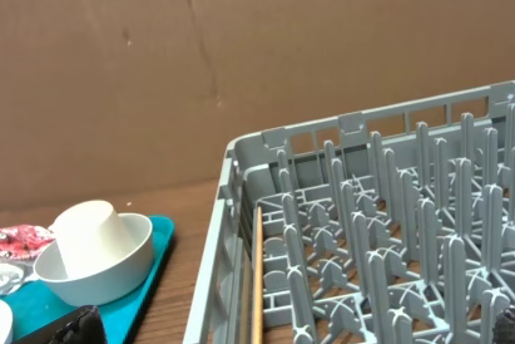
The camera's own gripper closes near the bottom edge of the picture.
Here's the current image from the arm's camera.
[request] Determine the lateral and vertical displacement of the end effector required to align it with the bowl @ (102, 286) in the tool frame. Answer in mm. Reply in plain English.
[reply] In the gripper's own frame, pointing the fingers straight at the bowl @ (102, 286) calls for a shift of 190 mm left and 184 mm down.
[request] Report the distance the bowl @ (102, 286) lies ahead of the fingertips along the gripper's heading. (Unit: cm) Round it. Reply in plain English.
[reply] The approach depth from the fingertips to the bowl @ (102, 286) is about 24 cm.
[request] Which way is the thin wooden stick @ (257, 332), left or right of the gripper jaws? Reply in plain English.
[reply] Relative to the gripper, the thin wooden stick @ (257, 332) is on the left.
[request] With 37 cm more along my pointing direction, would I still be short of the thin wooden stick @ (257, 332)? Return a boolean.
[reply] False
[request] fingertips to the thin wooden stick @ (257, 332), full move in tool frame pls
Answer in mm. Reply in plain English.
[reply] In the gripper's frame, the offset from the fingertips to the thin wooden stick @ (257, 332) is 32 mm left, 165 mm down and 165 mm forward.
